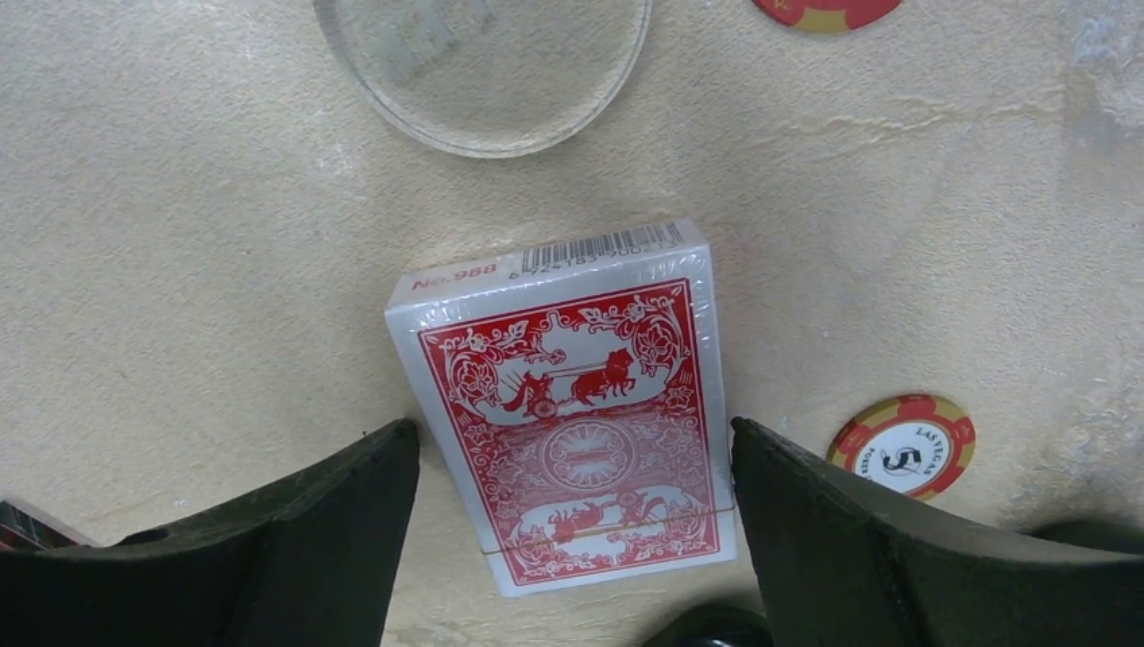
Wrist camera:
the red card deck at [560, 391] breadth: 64 mm
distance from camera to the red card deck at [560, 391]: 125 mm
